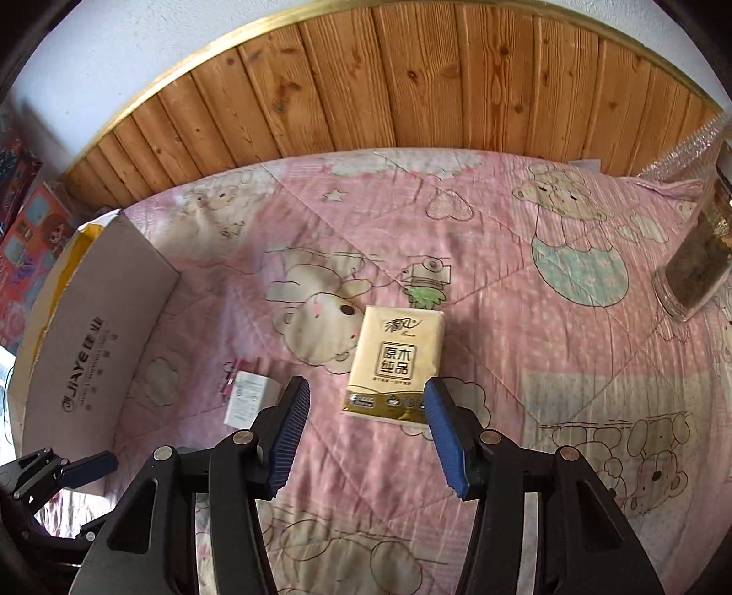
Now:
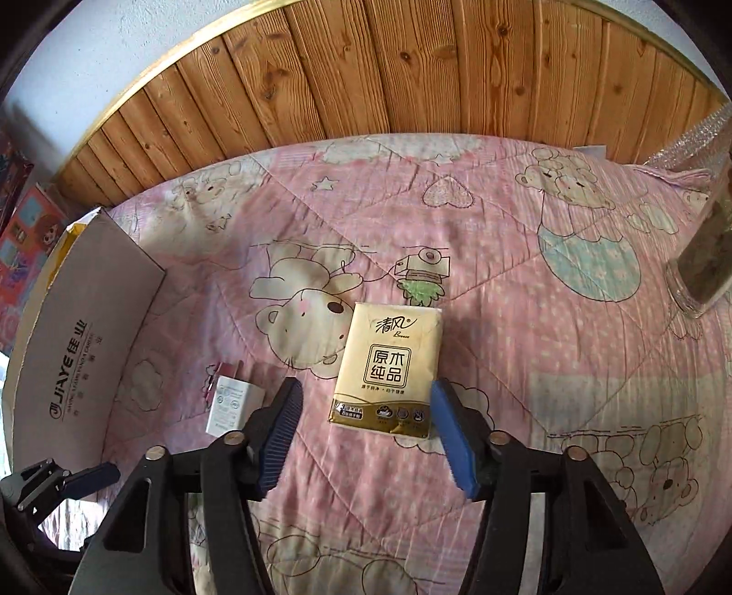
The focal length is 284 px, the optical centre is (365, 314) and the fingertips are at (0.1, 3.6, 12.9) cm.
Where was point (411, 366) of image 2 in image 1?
[417, 361]
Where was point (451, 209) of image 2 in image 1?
[453, 221]
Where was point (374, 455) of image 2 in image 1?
[382, 443]
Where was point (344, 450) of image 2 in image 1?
[355, 438]
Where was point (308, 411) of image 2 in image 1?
[322, 404]
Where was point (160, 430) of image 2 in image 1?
[175, 424]
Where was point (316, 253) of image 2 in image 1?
[328, 261]
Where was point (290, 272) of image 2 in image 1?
[304, 277]
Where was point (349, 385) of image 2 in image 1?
[362, 378]
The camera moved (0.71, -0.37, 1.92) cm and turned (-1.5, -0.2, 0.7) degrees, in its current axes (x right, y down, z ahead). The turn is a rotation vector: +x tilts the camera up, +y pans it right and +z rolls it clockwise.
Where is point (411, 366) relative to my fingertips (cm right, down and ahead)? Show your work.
Same point in image 1: (417, 361)
Lens distortion: small
With the camera's turn undone = (417, 361) rotated by (1.5, 0.2, -0.7) degrees = (418, 353)
Disparity in y = 353 - 366 = -13 px
Pixels from centre = 353 - 314 = 39 px
Depth = (focal length × move down - pixels from centre × move ahead) / disparity = (284 × (-0.37) - 39 × 1.92) / (-13) = (-105.08 - 74.88) / (-13) = -179.96 / (-13) = 13.8 cm
Right of the camera = (x - centre x) × depth / focal length = (411 - 365) × 13.8 / 284 = 2.2 cm
Down from the camera = (y - centre y) × depth / focal length = (366 - 314) × 13.8 / 284 = 2.5 cm
Offset = (right, down, depth) - fingertips = (2.2, 2.5, 13.8) - (0.1, 3.6, 12.9) = (2.1, -1.1, 0.9) cm
If I closed now, would that point be between the fingertips? maybe
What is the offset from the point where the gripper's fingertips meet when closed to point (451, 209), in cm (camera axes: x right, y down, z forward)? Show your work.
Same point in image 1: (453, 221)
Lens distortion: small
With the camera's turn undone = (453, 221) rotated by (1.5, 0.2, -0.7) degrees = (454, 211)
Disparity in x = 454 - 451 = 3 px, too small to triangulate
Depth by eye ≈ 20.9 cm
Right of the camera ≈ 6.9 cm
Down from the camera ≈ -8.5 cm
Offset = (right, down, depth) - fingertips = (6.9, -8.5, 20.9) - (0.1, 3.6, 12.9) = (6.8, -12.1, 8.0) cm
If I closed now, would that point be between the fingertips? no
